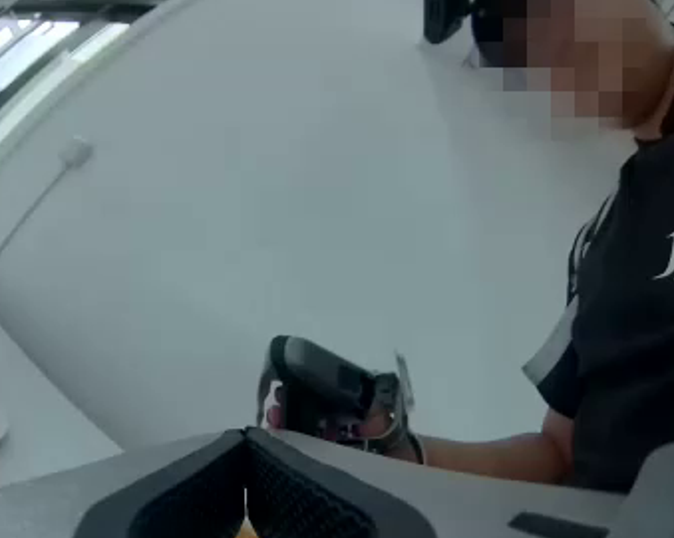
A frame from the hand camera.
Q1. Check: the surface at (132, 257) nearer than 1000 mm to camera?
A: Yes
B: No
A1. A: Yes

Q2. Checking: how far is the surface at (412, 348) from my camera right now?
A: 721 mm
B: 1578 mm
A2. A: 721 mm

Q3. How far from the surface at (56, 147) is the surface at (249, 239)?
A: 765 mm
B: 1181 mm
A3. A: 765 mm

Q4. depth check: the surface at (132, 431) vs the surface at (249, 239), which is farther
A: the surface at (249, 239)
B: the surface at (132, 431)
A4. A: the surface at (249, 239)

